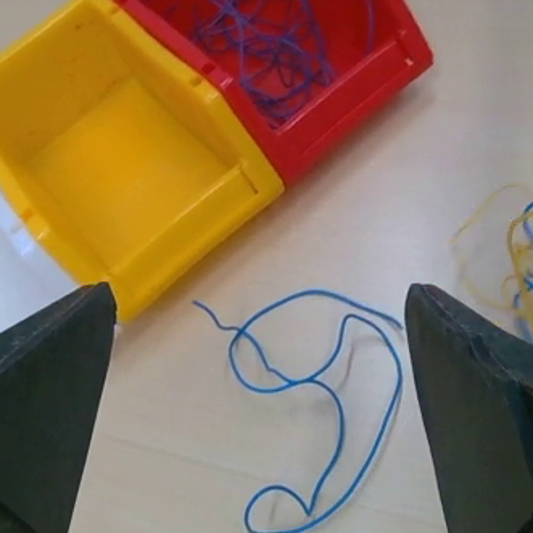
1. Does the width of the yellow bin exceed 3in? True or false?
true
2. Where along the depth axis is the yellow bin, counting from the camera in inches?
about 16.7in
